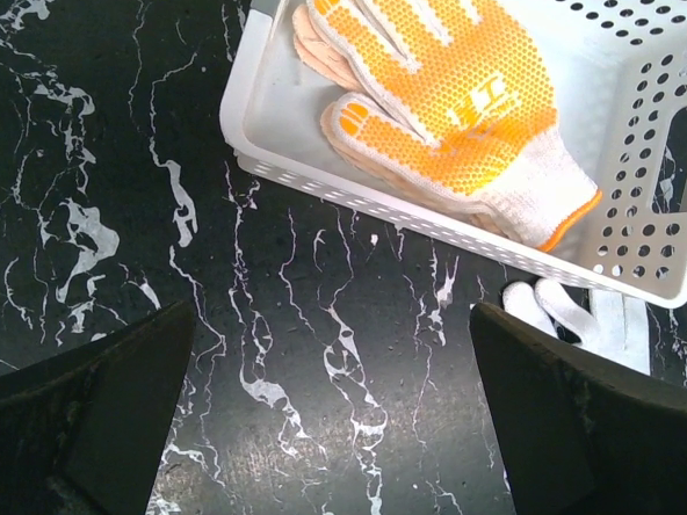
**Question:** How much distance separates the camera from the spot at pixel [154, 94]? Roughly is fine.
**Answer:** approx. 11 inches

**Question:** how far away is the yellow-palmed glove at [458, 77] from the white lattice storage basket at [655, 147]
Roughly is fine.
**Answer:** approx. 6 inches

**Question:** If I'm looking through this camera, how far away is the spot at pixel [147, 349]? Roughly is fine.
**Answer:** approx. 4 inches

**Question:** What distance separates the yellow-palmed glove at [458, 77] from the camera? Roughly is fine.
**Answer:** approx. 11 inches

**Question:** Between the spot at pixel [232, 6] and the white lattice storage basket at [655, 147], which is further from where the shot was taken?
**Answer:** the white lattice storage basket at [655, 147]

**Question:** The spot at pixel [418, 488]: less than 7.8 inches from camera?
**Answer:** no

